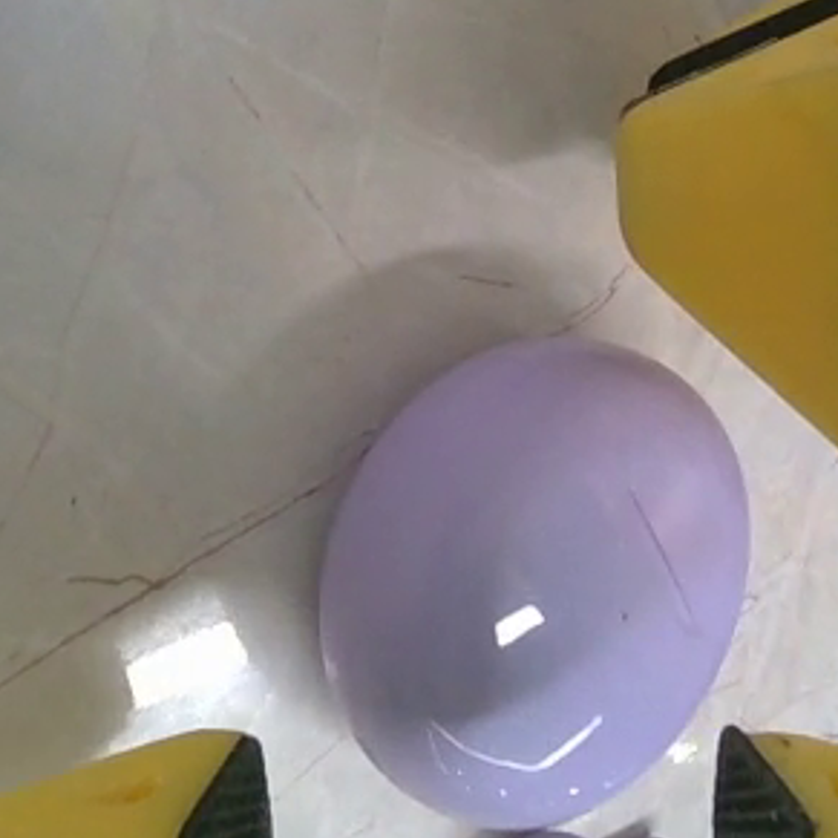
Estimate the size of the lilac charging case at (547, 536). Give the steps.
True span ≈ 4.7 cm
Endpoints: (444, 813), (618, 349)
Apparent span = √((618 − 444)² + (813 − 349)²) = 496 px
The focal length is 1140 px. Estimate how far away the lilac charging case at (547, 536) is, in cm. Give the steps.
Distance from the camera = focal length × true span ÷ apparent span = 1140 × 4.7 ÷ 496 = 10.8 cm
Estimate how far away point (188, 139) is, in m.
0.095
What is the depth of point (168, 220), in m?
0.095
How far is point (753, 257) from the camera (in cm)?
9.4
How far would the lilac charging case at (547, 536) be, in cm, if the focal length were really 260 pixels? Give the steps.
Distance from the camera = focal length × true span ÷ apparent span = 260 × 4.7 ÷ 496 = 2.5 cm
